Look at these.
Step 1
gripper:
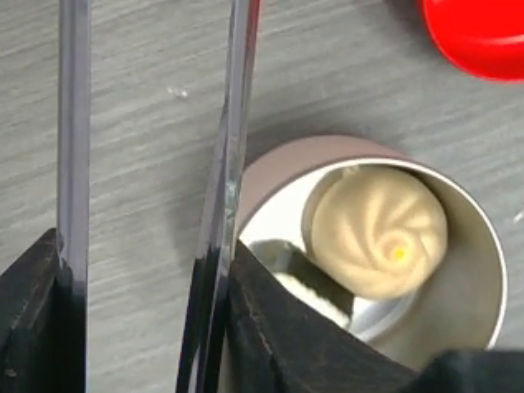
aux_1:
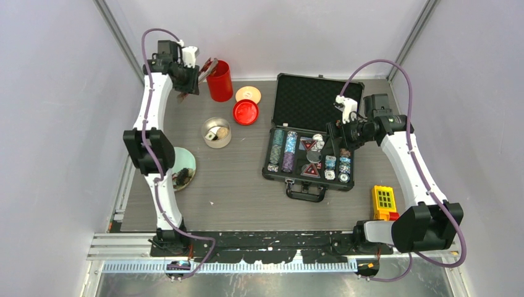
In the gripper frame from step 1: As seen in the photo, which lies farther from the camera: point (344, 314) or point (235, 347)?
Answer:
Point (344, 314).
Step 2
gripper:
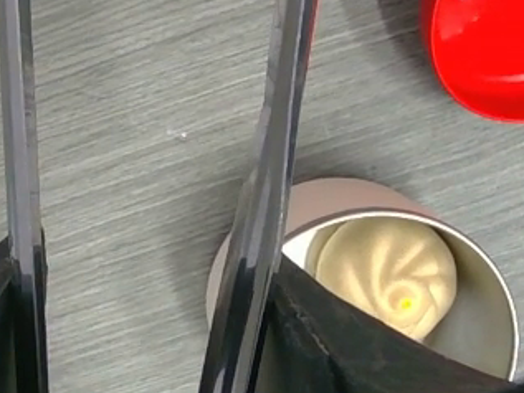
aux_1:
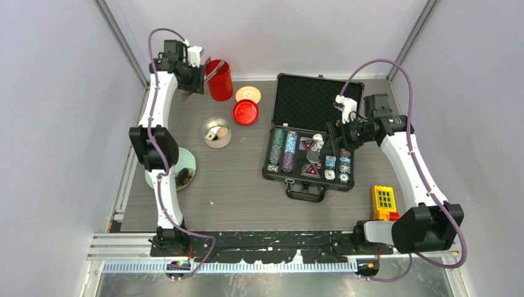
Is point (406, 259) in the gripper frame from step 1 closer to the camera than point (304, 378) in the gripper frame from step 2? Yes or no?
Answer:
No.
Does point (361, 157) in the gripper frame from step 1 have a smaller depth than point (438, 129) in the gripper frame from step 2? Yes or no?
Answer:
Yes.
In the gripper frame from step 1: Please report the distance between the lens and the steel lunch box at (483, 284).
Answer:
About 31.6 cm.
